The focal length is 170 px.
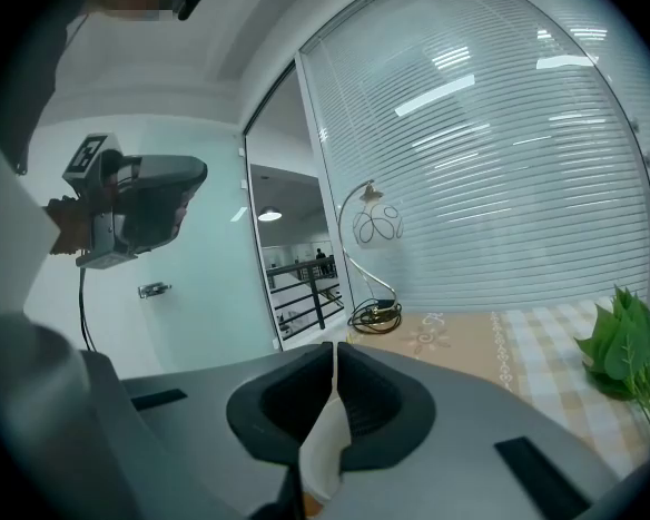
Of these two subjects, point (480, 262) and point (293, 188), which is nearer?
point (480, 262)

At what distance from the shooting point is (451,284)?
0.423 m

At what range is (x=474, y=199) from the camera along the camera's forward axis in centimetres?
34.1

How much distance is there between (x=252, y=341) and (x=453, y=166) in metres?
1.666

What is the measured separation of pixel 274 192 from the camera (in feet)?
10.527

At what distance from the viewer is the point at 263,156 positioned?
5.503ft

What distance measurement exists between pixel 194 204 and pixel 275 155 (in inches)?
45.68

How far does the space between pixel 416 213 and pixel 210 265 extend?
1.359 m

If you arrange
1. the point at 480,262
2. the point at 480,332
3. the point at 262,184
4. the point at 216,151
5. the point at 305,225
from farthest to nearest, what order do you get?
1. the point at 305,225
2. the point at 262,184
3. the point at 216,151
4. the point at 480,262
5. the point at 480,332

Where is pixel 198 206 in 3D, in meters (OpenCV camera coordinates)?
(-0.980, -0.409, 1.107)

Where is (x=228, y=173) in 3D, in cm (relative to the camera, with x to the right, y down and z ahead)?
(-84.0, -74.7, 126.0)

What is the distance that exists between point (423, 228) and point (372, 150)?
33.6cm

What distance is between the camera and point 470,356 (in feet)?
0.760

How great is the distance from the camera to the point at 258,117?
1.192 metres

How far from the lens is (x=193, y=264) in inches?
42.17

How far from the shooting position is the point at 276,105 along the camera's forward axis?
159.6 cm

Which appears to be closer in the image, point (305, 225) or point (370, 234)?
point (370, 234)
